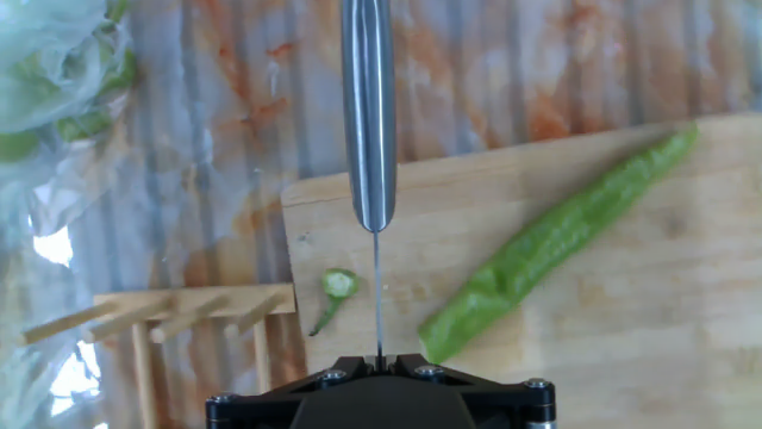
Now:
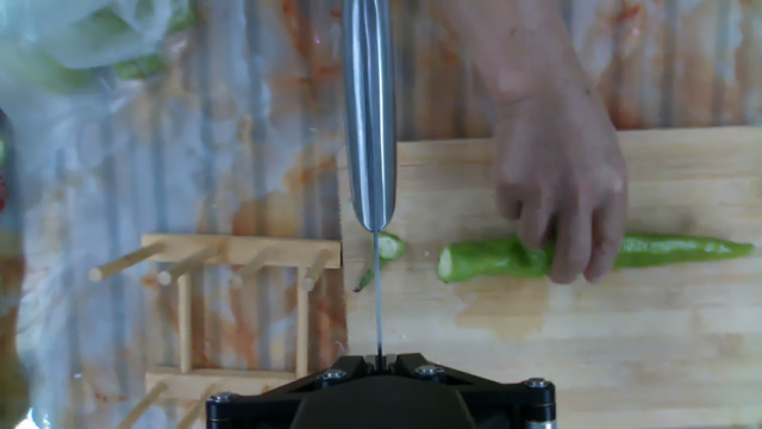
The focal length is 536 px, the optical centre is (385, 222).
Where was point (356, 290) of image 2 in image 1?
[312, 334]
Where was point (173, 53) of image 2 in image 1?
[113, 110]
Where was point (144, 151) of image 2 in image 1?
[94, 211]
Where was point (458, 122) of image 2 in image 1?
[408, 145]
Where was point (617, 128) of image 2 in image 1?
[583, 133]
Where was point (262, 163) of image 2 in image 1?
[210, 210]
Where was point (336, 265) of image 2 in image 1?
[291, 308]
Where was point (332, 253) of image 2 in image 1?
[286, 296]
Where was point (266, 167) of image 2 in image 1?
[214, 214]
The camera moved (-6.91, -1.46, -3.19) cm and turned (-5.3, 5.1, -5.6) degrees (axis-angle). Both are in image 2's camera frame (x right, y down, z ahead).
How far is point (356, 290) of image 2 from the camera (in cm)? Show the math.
Match in image 1: (312, 334)
Lens distortion: small
Without the rotation = (312, 334) rotated by (5.3, -5.1, 5.6) degrees = (256, 275)
Parallax in x = 256 − 356 = -100 px
Pixels from centre = 256 − 385 = -129 px
Depth = (focal length × move right − pixels from centre × move ahead) / parallax = (536 × (-6.91) − (-129) × (-3.19)) / (-100) = (-3703.76 − 411.51) / (-100) = -4115.27 / (-100) = 41.2 cm
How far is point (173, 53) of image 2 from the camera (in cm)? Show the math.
Match in image 1: (113, 110)
Lens distortion: small
Without the rotation = (113, 110) rotated by (5.3, -5.1, 5.6) degrees = (57, 19)
Parallax in x = 57 − 173 = -116 px
Pixels from centre = 57 − 385 = -328 px
Depth = (focal length × move right − pixels from centre × move ahead) / parallax = (536 × (-6.91) − (-328) × (-3.19)) / (-116) = (-3703.76 − 1046.32) / (-116) = -4750.08 / (-116) = 40.9 cm
